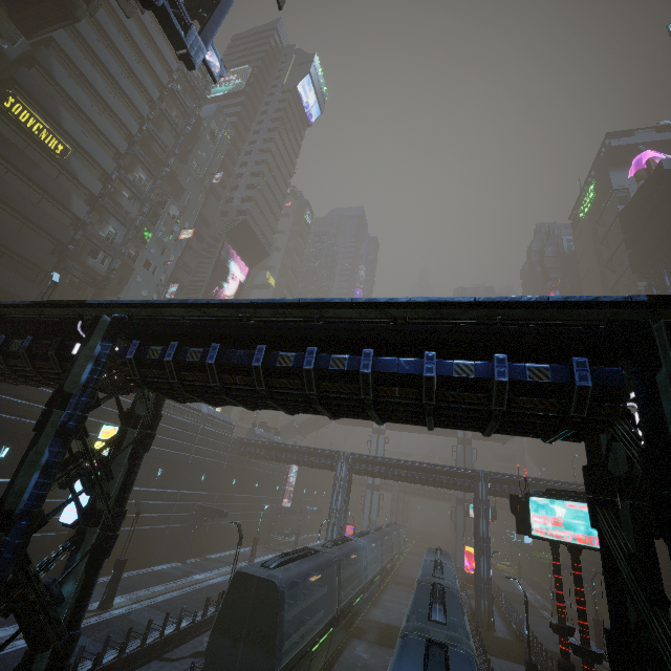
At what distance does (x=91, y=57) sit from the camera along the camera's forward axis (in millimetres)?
32062

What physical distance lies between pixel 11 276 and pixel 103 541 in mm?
27063

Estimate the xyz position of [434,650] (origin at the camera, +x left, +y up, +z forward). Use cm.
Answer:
(-236, -749, 798)

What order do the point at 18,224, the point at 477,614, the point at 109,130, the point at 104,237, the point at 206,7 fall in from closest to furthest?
the point at 206,7, the point at 18,224, the point at 477,614, the point at 109,130, the point at 104,237

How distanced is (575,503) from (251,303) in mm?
13098

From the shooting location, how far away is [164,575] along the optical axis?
88.1ft

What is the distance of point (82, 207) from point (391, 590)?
51.6 m

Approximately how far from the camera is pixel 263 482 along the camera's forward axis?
46000mm

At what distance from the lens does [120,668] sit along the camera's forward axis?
44.9ft

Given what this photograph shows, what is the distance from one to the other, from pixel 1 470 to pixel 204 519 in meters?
17.9

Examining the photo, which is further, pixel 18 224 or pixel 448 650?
pixel 18 224

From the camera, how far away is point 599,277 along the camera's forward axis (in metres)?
72.8

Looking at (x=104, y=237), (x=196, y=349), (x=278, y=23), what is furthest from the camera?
(x=278, y=23)

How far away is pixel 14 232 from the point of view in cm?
2644

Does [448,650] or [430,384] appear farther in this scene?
[448,650]

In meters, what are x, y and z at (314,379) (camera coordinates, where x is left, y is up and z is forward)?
(0.49, -1.00, 7.70)

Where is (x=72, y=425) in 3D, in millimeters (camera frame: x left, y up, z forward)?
(6947, -2371, 8875)

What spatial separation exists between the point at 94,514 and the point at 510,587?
183ft

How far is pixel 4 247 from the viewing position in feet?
85.7

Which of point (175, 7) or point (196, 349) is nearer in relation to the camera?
point (196, 349)

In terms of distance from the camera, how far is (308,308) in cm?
805

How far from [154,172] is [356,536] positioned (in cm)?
4490

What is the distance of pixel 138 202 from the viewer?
4047 cm
